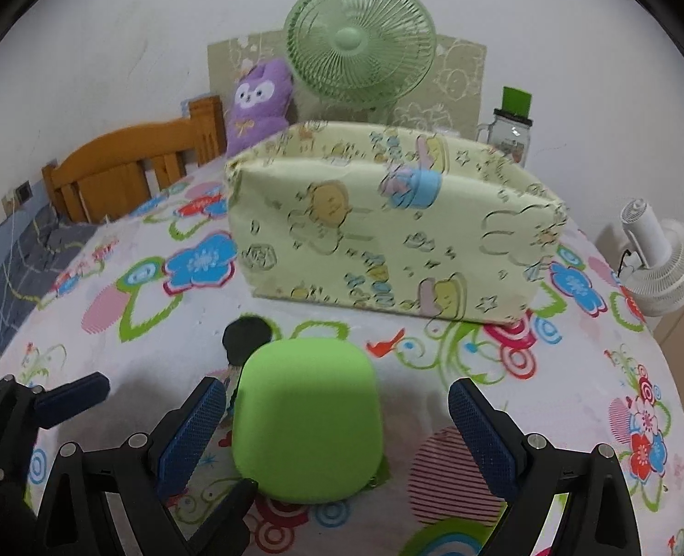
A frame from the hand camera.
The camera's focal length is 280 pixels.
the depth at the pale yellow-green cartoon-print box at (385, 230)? The pale yellow-green cartoon-print box at (385, 230) sits 0.145 m from the camera.
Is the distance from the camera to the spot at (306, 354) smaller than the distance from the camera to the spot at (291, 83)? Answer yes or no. yes
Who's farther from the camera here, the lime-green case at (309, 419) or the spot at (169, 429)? Of the two, the lime-green case at (309, 419) and the spot at (169, 429), the farther is the lime-green case at (309, 419).
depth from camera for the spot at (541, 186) In this image, the depth of the spot at (541, 186) is roughly 0.145 m.
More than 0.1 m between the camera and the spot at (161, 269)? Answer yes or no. yes
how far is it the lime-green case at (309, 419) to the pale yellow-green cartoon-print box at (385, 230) The distance of the lime-green case at (309, 419) from the pale yellow-green cartoon-print box at (385, 230) is about 0.102 m.
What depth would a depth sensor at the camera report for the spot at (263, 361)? The z-distance from the camera to the spot at (263, 361) is 0.148 m.
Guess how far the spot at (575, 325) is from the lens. Relative to the camera, the spot at (575, 325) sits at a depth of 0.180 m.
